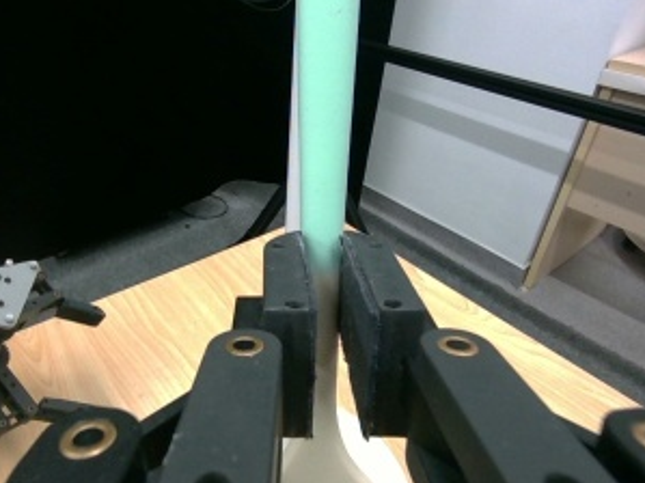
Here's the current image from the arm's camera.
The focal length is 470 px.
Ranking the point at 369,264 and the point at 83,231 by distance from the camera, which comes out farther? I'd go with the point at 83,231.
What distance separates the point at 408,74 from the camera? 165cm, roughly.
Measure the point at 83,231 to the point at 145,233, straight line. Approximately 24cm.
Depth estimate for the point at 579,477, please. The point at 579,477 sits about 5cm away.
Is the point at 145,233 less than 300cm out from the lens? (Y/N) Y
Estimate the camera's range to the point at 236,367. Depth: 6cm.
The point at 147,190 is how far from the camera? I'd estimate 163cm.
